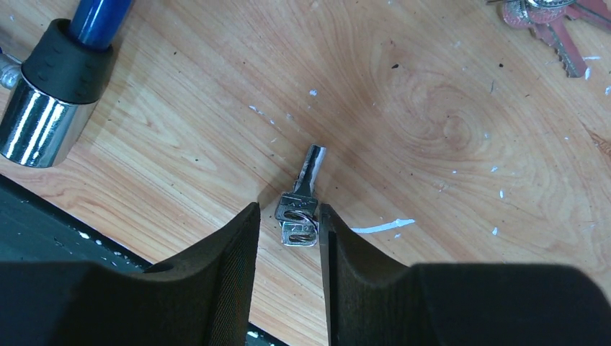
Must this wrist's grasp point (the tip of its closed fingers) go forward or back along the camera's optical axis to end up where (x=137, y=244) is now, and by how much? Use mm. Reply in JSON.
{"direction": "forward", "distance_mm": 26}

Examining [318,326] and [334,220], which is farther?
[318,326]

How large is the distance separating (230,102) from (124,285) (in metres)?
0.100

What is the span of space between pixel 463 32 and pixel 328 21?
1.89 inches

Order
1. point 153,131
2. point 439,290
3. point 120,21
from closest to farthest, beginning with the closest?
point 439,290 → point 120,21 → point 153,131

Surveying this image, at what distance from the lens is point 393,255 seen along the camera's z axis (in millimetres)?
160

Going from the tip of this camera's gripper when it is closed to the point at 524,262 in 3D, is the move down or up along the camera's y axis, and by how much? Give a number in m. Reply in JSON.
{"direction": "down", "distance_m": 0.027}

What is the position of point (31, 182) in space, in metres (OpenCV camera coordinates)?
(-0.142, 0.006, 0.161)

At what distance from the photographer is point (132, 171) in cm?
15.1

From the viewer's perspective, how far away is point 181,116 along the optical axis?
135 millimetres

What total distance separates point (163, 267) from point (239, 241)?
0.087 ft

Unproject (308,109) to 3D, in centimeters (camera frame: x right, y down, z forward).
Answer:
(0.3, -2.5, 12.8)

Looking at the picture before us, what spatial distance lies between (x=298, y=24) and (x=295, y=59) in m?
0.012

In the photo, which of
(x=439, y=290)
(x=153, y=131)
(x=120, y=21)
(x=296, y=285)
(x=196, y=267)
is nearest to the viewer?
(x=439, y=290)

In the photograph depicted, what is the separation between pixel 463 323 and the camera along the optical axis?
3.0cm

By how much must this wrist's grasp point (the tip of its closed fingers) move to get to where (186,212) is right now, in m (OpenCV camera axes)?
(-0.054, 0.002, 0.011)

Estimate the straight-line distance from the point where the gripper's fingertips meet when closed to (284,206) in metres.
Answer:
0.007

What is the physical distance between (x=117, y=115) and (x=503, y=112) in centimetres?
16.2

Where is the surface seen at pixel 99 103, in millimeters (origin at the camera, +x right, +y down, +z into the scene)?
(-89, -30, 135)

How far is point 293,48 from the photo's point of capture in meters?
0.117

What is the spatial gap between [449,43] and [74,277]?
0.407 feet

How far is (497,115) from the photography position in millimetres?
121

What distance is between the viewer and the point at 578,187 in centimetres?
13.2

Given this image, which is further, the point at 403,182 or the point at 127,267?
the point at 127,267

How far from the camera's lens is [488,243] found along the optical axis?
0.151 m

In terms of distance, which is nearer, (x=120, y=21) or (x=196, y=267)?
(x=196, y=267)

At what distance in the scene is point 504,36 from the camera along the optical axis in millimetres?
108
